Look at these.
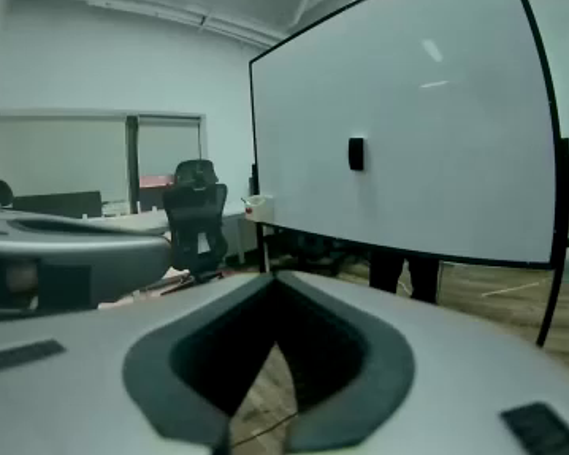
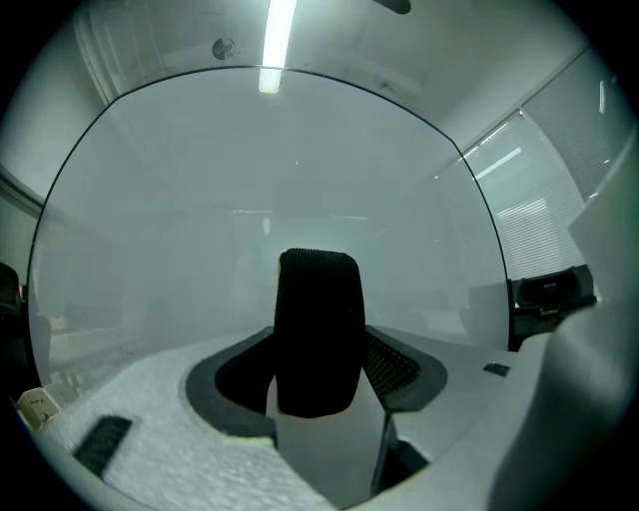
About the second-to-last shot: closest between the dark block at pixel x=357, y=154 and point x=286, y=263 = The dark block at pixel x=357, y=154.
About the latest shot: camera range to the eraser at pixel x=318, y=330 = 0.3 ft.
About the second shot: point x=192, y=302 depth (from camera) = 0.3 ft.
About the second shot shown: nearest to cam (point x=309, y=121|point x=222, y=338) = Point x=222, y=338.
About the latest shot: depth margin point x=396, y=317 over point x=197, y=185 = 0.1 ft.
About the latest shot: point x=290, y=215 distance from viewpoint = 0.4 ft.
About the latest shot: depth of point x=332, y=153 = 0.5 ft.
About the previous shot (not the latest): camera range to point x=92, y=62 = 5.0 ft.
